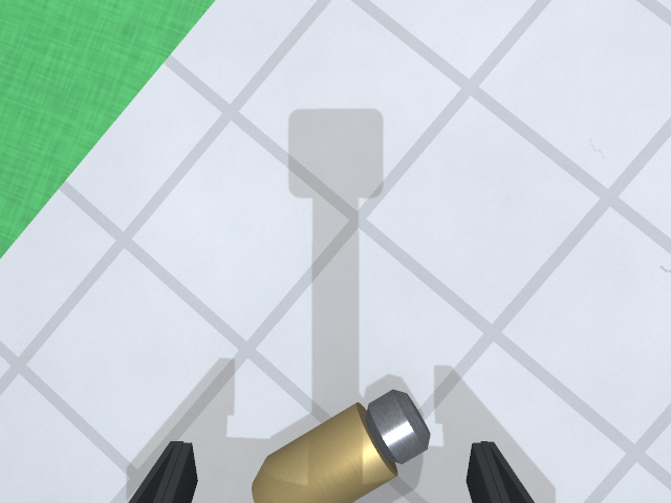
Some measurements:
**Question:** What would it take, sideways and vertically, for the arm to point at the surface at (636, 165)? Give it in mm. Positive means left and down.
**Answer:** (-94, -51)

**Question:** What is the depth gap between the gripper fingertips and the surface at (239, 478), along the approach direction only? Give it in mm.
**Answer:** 31

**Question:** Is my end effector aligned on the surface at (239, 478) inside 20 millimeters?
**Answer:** no

